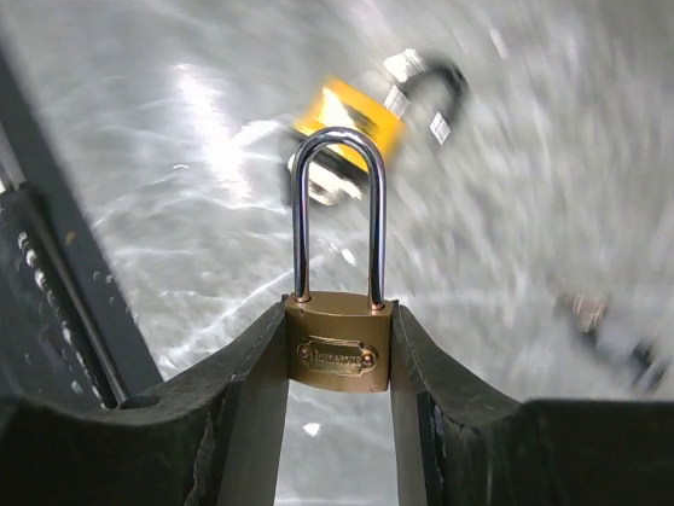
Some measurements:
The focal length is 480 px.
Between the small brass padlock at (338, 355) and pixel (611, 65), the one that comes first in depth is the small brass padlock at (338, 355).
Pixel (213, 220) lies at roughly 27.8 cm from the camera.
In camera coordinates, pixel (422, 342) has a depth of 10.8 cm.
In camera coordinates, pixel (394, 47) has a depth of 25.9 cm.
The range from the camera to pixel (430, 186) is 26.5 cm.
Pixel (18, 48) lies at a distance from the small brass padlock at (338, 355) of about 27.6 cm.
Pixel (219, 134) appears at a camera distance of 27.3 cm.
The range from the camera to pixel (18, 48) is 27.9 cm.
